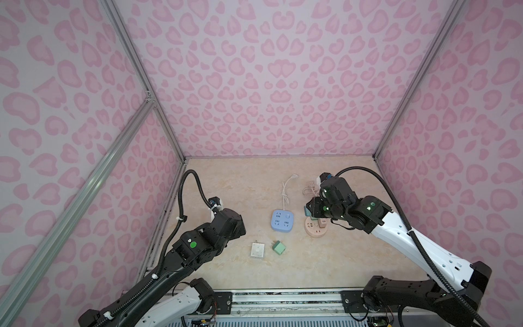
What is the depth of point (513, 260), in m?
0.581
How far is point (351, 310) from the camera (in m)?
0.730
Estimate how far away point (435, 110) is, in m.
0.836
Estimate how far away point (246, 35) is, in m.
0.797
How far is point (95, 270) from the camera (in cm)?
66.9
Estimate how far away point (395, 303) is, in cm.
59.1
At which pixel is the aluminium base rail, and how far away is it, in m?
(296, 305), 0.759 m
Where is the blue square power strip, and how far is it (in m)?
(283, 220), 0.935 m
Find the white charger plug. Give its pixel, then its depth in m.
(257, 248), 0.853 m
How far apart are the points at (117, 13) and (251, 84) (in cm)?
52.5
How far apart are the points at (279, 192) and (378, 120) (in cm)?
65.1
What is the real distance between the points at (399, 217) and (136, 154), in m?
0.973
